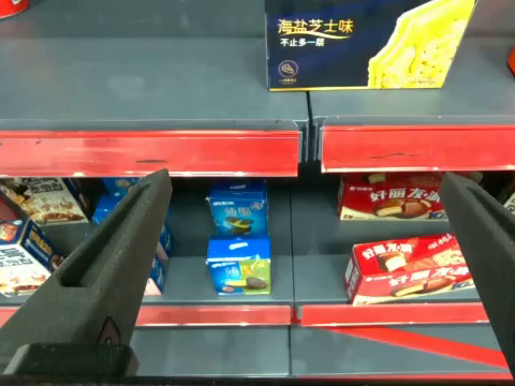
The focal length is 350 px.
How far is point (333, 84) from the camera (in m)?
0.312
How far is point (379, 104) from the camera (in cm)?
30.3
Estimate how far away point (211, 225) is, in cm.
70.7
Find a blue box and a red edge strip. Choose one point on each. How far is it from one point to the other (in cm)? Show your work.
Blue box: at (237, 197), depth ≈ 60.2 cm
Red edge strip: at (194, 151), depth ≈ 29.4 cm
Offset in the image plane ≈ 4.6 cm
Depth offset = 60.2 - 29.4 = 30.8 cm
Distance = sqrt(offset in the image plane^2 + depth offset^2) = sqrt(4.6^2 + 30.8^2) = 31.1 cm
